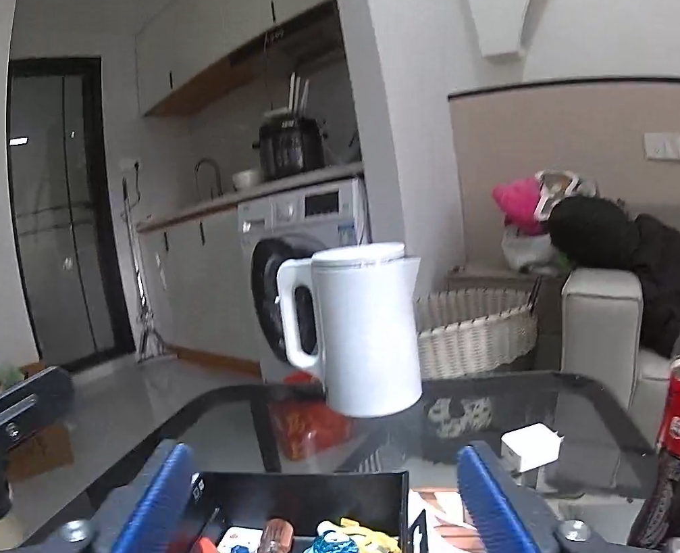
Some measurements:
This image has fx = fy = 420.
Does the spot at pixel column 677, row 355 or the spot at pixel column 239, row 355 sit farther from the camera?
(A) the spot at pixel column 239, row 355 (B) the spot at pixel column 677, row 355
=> A
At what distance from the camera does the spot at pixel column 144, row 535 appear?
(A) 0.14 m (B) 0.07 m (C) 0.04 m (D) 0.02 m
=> B
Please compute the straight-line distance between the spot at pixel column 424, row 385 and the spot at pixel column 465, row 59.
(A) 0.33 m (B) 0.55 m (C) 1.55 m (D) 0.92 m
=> C
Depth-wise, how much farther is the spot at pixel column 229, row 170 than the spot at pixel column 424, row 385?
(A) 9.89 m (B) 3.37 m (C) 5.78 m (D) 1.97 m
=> D
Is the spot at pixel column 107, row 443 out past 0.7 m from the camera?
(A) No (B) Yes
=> B
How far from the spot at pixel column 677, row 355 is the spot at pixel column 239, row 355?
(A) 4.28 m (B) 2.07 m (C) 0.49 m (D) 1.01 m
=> B
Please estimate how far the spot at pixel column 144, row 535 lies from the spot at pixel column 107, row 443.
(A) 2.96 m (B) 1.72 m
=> B
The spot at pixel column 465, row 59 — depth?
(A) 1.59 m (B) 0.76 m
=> A
